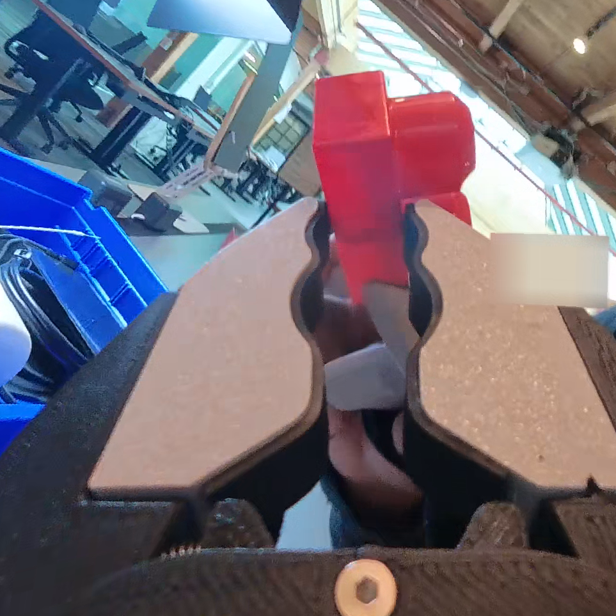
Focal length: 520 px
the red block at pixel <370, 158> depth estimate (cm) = 11.9
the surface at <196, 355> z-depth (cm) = 8.5
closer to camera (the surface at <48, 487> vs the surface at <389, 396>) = surface at <48, 487>
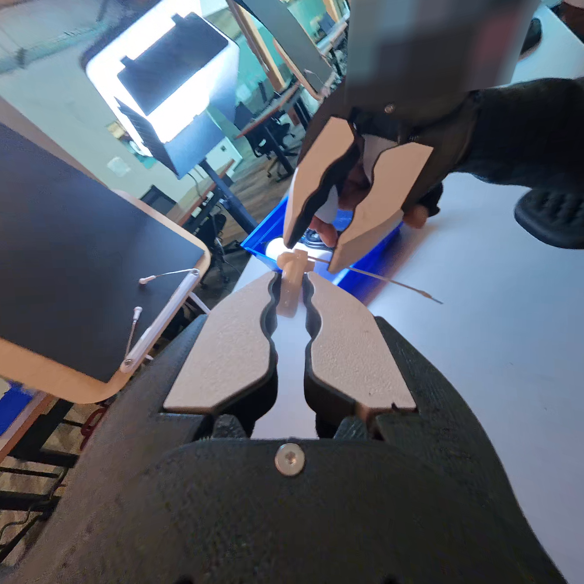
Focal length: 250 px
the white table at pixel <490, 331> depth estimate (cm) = 27.9
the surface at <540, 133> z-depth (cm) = 20.7
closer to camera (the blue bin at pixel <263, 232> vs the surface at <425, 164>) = surface at <425, 164>
